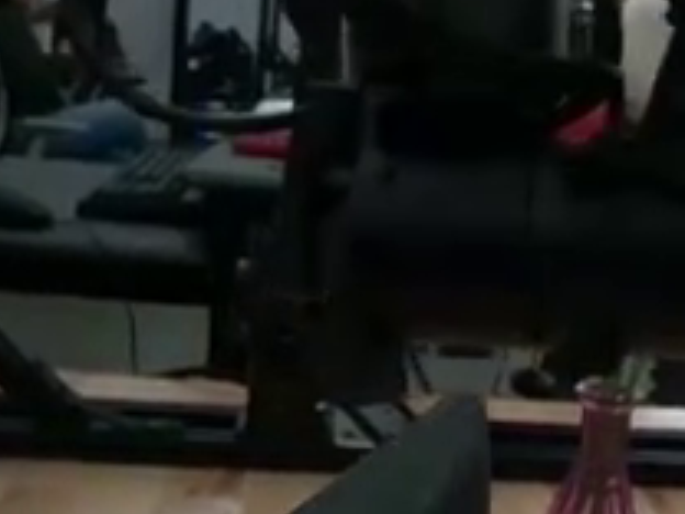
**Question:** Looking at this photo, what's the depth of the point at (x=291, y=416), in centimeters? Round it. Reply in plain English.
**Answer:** Seen from the camera, the point at (x=291, y=416) lies at a depth of 75 cm.

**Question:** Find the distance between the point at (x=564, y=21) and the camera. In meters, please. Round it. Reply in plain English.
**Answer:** The point at (x=564, y=21) is at a depth of 0.28 m.

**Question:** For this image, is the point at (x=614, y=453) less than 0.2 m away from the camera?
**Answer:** No

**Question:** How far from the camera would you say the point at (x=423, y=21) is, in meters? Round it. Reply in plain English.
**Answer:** The distance between the lens and the point at (x=423, y=21) is 0.27 m.

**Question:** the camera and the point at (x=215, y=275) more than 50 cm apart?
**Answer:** Yes

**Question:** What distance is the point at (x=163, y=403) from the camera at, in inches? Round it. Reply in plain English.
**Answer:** The distance from the camera to the point at (x=163, y=403) is 31 in.

